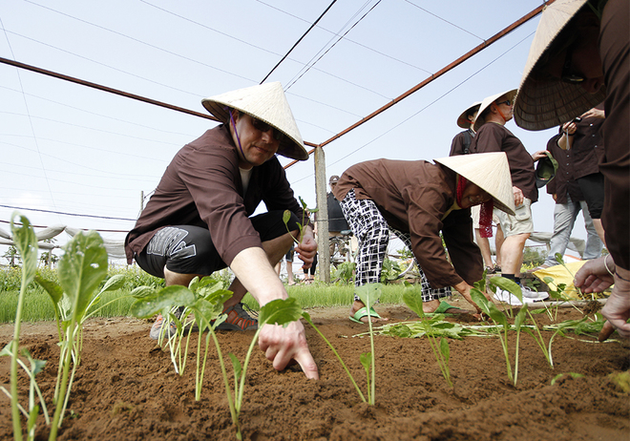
The longest visible dimension of the white conical hat near [262, 111] is 43 cm.
The camera's distance to the yellow object on ground near [561, 277] comes out to 295 cm.
